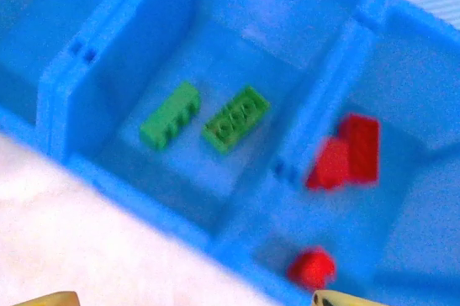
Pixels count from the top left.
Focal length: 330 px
Determine the length of the green lego @ x=163, y=125.
Answer: 66 millimetres.
what is distance of the green lego @ x=163, y=125 to the camera
Answer: 288 millimetres.
